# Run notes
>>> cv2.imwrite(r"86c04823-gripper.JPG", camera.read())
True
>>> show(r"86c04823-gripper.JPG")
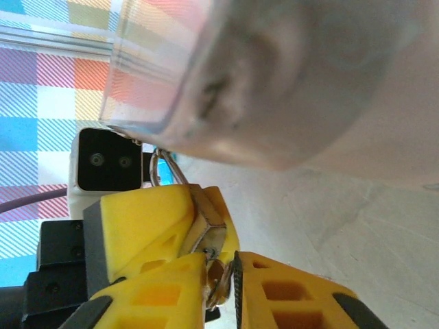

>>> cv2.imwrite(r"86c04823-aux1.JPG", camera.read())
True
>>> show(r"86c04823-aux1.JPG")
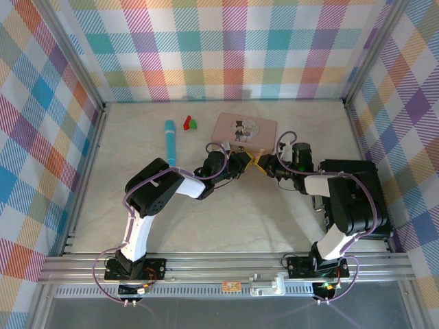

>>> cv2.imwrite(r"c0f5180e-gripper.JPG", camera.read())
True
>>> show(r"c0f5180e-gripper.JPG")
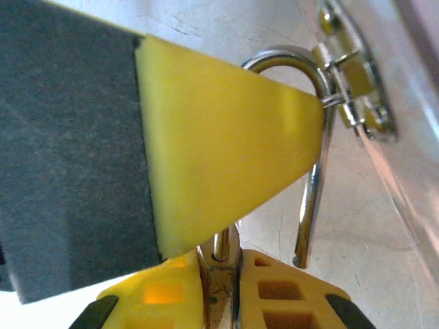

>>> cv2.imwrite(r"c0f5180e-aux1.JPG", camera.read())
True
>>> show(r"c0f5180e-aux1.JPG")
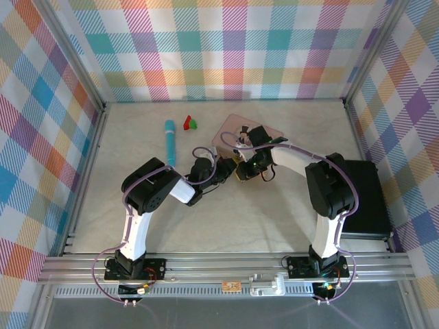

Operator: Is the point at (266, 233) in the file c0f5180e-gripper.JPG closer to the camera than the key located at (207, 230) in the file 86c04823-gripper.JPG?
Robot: nope
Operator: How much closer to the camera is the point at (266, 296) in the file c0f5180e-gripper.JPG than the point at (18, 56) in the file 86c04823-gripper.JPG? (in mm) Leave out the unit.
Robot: 616
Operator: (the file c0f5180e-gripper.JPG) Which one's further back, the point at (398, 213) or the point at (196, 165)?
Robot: point at (398, 213)
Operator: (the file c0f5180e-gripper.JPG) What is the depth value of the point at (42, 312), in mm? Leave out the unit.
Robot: 193
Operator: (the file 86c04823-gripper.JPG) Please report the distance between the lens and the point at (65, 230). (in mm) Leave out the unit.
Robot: 143
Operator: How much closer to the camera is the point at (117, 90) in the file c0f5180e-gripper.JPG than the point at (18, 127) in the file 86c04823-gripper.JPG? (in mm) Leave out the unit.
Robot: 641
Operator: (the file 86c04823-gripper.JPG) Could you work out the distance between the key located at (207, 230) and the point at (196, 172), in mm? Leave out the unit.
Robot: 257
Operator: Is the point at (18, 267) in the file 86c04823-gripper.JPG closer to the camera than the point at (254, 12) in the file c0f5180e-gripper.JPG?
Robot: nope
